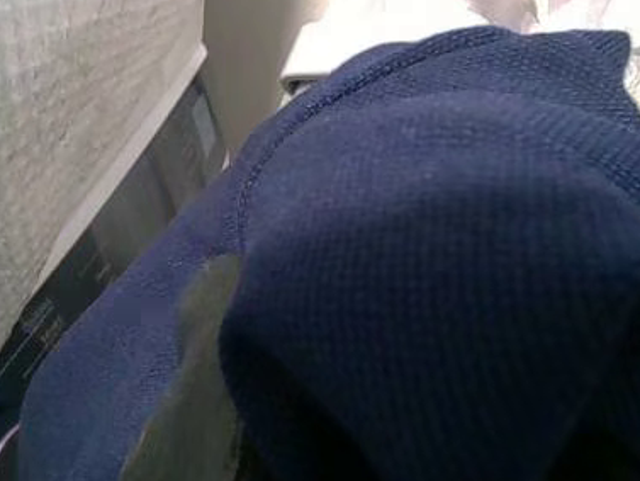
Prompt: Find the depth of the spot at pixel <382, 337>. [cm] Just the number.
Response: 5.4

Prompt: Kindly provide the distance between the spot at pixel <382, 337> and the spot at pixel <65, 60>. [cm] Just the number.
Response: 15.9

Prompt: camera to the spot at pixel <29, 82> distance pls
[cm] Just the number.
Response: 16.9

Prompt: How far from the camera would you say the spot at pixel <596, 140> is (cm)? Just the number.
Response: 6.1

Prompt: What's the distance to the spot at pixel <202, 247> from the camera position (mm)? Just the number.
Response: 118

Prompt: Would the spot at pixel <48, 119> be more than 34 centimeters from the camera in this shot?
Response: No

